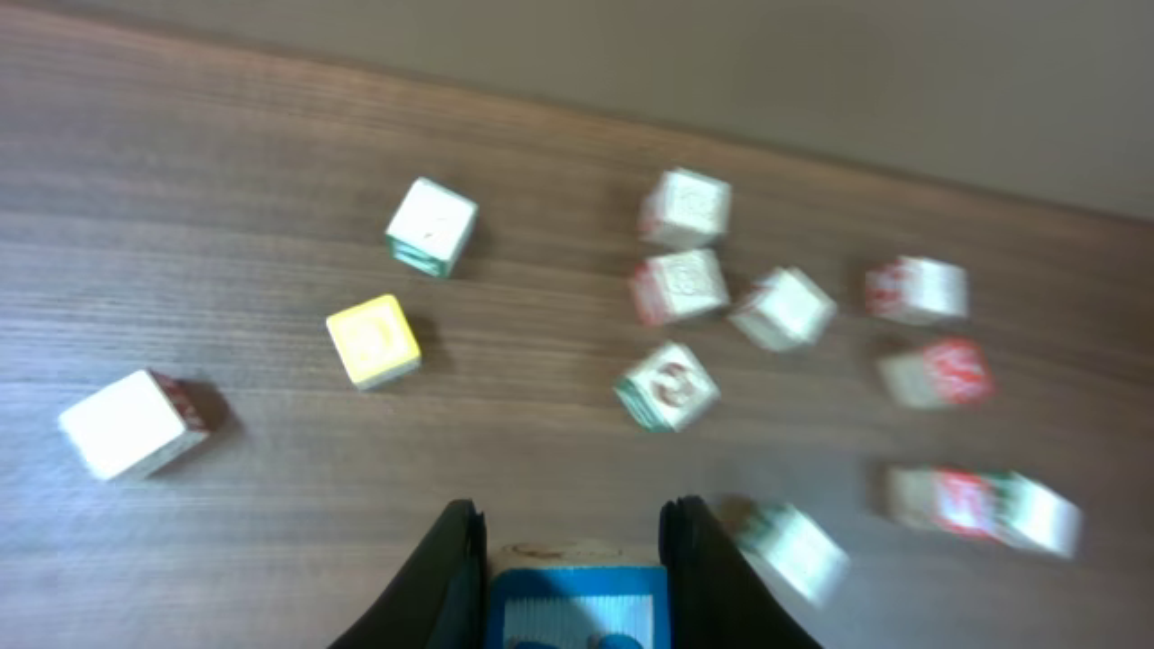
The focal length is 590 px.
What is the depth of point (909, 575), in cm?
31.1
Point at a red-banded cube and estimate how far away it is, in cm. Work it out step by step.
Position in the image: (934, 377)
Edge pixels: (927, 347), (946, 407)
Size in pixels = √((946 - 927)² + (407 - 347)²) = 63 px
Real size ≈ 3.5 cm
Distance from the camera = focal length × real size / size in pixels = 590 × 3.5 / 63 = 32.8 cm
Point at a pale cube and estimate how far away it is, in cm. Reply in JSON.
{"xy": [134, 424], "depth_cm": 21.4}
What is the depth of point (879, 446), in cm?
32.6
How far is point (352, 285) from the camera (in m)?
0.275
